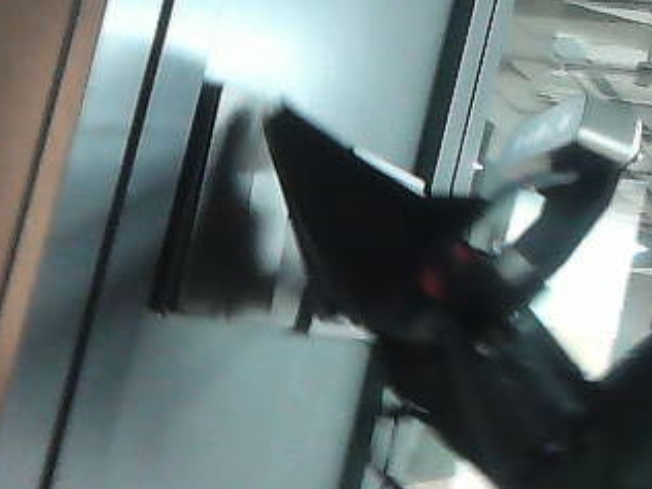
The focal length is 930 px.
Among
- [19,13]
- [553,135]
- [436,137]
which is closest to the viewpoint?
[19,13]

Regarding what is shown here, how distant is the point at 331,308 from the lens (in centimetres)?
33.9

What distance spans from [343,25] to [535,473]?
21.1 cm

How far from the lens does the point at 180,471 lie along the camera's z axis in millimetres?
365

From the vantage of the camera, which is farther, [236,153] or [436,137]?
[436,137]

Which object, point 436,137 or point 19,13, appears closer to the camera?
point 19,13

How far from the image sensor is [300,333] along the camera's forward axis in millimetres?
430

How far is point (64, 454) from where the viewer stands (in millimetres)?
295

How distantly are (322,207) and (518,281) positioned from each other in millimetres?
74

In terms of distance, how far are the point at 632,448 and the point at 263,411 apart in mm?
163

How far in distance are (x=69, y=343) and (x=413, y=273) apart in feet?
0.385

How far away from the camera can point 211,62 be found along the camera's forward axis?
33.3 cm

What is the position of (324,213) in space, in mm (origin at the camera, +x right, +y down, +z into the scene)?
(0, -11, 333)

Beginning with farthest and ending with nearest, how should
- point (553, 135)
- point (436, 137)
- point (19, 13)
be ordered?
point (436, 137) > point (553, 135) > point (19, 13)

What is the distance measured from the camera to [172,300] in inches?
13.03

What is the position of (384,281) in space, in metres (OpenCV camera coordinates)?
(0.020, 0.013, 0.325)

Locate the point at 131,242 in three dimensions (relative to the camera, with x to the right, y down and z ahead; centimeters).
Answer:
(-6.3, -0.1, 30.5)

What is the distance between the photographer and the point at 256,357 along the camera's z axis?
40.3cm

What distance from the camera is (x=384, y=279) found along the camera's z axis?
1.066 feet

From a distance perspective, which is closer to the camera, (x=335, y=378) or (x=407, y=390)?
(x=407, y=390)

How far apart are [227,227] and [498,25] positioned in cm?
26.5

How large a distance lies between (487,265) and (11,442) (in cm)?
16.1

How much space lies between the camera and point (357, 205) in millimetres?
334
